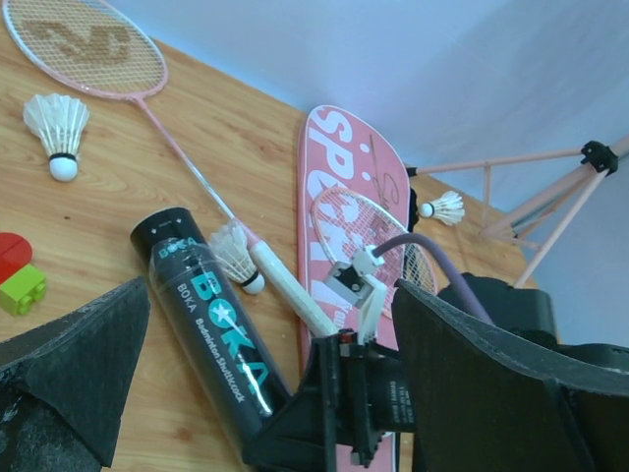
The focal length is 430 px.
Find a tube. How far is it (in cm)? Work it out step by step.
Pixel: (233, 364)
Opposite edges: (179, 341), (243, 309)
Apparent size = √((243 − 179)² + (341 − 309)²) = 72 px
Physical size ≈ 6.4 cm
Distance from the camera = focal length × physical size / apparent size = 430 × 6.4 / 72 = 38.2 cm
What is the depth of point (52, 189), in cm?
44.6
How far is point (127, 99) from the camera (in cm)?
57.2
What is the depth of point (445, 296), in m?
0.28
